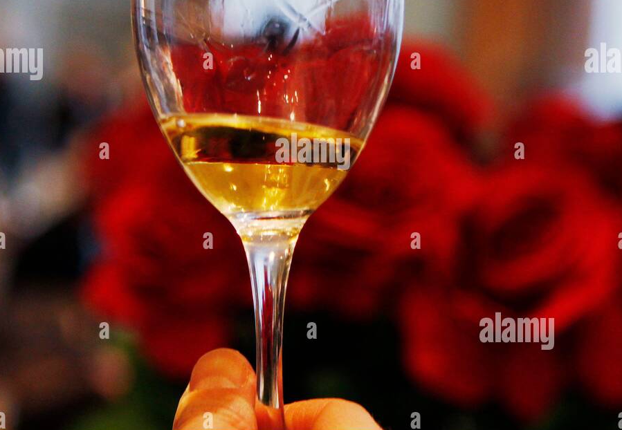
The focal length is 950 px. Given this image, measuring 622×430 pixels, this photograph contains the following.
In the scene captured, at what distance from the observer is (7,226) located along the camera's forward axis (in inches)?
85.9

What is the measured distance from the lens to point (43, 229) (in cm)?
171

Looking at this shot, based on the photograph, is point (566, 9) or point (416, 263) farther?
point (566, 9)

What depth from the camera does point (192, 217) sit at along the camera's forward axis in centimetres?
44

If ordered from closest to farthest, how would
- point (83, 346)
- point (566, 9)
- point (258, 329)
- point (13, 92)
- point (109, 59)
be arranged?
1. point (258, 329)
2. point (83, 346)
3. point (13, 92)
4. point (566, 9)
5. point (109, 59)

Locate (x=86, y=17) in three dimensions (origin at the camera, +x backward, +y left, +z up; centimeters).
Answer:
(-591, 141, 124)

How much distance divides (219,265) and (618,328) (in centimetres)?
19

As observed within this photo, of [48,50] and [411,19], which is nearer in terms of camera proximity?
[411,19]

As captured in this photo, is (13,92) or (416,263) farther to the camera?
(13,92)

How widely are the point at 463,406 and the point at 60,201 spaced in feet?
5.93

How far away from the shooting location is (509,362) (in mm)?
440

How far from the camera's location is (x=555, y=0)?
380 cm

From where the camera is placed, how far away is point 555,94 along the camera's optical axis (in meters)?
0.50

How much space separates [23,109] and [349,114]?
294 centimetres

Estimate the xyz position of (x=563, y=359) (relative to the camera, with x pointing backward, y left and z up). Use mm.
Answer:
(-442, -117, -67)

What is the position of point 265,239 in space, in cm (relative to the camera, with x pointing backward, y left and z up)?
(-34, 2, -1)

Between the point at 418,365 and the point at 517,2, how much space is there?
373 centimetres

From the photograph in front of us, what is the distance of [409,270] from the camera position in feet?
1.42

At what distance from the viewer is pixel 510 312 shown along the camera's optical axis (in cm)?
42

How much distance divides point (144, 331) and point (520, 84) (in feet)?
11.7

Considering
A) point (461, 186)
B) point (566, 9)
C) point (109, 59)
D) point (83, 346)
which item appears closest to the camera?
point (461, 186)

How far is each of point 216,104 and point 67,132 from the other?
9.16 ft

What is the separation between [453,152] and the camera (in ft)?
1.46
